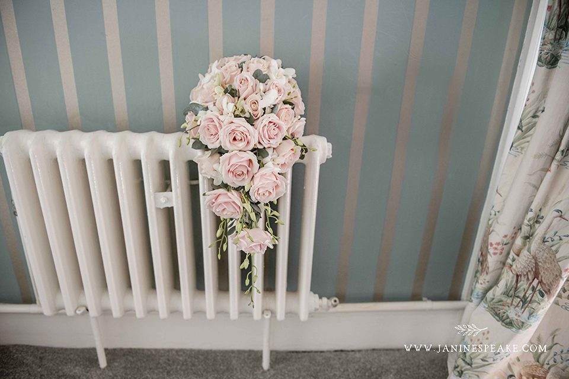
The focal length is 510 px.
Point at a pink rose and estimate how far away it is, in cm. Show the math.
Position in the image: (256, 241)
Opposite edges: (231, 239), (272, 241)
Size in the image = √((272 - 231)² + (241 - 239)²) = 41 px
Real size ≈ 8.9 cm
Depth = focal length · real size / size in the image = 510 · 8.9 / 41 = 110.7 cm
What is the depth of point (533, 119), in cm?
119.4
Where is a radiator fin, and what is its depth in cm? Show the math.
Position in the image: (56, 220)
Opposite edges: (37, 135), (74, 312)
Size in the image = √((74 - 37)² + (312 - 135)²) = 181 px
Real size ≈ 44.9 cm
Depth = focal length · real size / size in the image = 510 · 44.9 / 181 = 126.5 cm
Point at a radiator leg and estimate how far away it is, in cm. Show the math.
Position in the image: (266, 340)
Opposite edges: (265, 371), (267, 310)
Size in the image = √((267 - 265)² + (371 - 310)²) = 61 px
Real size ≈ 17.4 cm
Depth = focal length · real size / size in the image = 510 · 17.4 / 61 = 145.5 cm
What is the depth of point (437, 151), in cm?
135.4
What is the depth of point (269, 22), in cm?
122.0
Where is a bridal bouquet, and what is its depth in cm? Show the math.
Position in the image: (245, 147)
Opposite edges: (245, 55), (251, 304)
Size in the image = √((251 - 245)² + (304 - 55)²) = 249 px
Real size ≈ 51.9 cm
Depth = focal length · real size / size in the image = 510 · 51.9 / 249 = 106.3 cm
